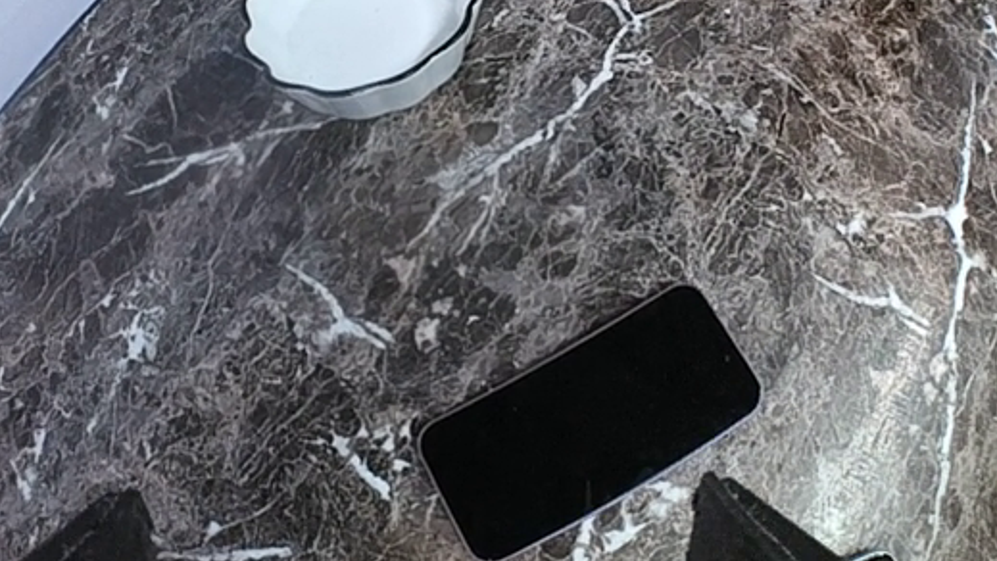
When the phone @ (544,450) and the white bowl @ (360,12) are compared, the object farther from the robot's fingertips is the white bowl.
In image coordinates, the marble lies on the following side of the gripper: left.
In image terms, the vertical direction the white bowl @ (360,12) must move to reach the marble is down.
